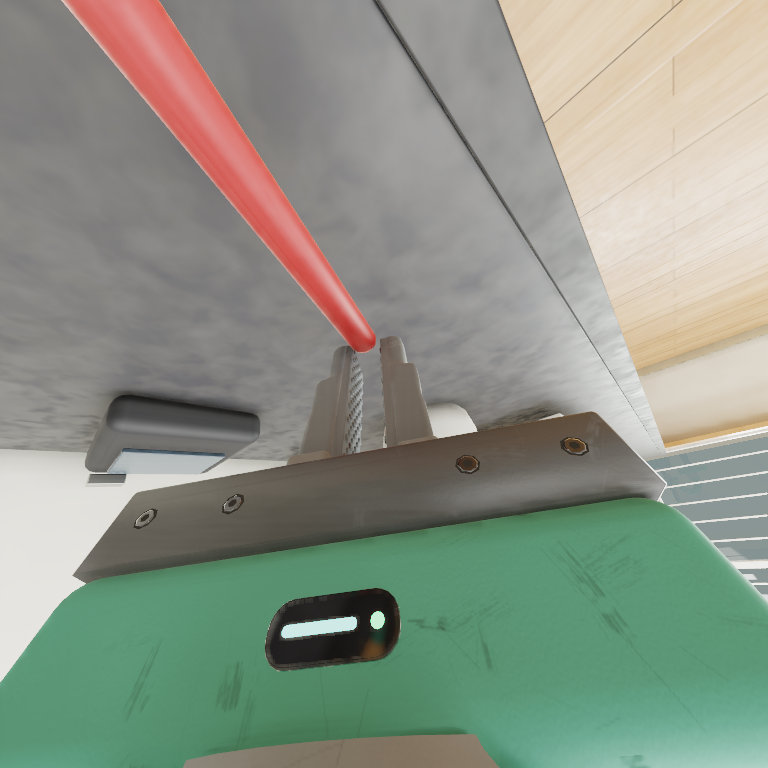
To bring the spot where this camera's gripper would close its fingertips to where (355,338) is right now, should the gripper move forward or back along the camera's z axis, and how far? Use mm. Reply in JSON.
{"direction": "back", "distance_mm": 25}

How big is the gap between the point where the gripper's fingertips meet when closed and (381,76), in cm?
14.9

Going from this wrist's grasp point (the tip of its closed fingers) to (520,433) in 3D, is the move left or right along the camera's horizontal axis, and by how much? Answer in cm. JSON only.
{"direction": "right", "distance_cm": 3.6}

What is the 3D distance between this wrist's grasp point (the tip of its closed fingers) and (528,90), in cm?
17.7

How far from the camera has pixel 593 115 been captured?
3.224ft

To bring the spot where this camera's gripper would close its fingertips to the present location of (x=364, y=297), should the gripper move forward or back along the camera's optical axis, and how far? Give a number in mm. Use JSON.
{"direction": "forward", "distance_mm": 149}

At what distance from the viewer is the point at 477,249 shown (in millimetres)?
267

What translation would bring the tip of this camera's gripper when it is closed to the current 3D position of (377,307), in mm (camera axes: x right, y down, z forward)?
(0, -69, 165)

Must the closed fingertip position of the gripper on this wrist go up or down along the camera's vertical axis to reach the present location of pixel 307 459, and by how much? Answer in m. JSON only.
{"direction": "down", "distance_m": 0.035}

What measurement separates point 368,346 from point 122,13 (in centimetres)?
10.4

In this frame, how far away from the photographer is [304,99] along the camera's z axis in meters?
0.159

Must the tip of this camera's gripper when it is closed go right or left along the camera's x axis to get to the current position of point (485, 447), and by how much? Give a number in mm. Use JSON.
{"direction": "right", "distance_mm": 28}

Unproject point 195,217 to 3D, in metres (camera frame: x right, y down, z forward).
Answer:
(-0.132, -0.117, 0.205)

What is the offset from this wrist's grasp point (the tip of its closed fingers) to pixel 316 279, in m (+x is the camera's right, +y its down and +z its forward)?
(-0.016, -0.021, -0.055)

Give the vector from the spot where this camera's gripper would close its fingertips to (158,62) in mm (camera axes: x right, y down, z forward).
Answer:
(-33, -43, -101)

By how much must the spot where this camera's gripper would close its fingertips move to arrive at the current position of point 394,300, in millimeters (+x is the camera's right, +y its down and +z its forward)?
(18, -75, 160)

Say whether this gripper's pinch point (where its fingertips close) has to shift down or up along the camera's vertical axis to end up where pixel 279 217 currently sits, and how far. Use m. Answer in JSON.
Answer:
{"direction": "up", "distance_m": 0.031}

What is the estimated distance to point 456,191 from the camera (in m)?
0.216
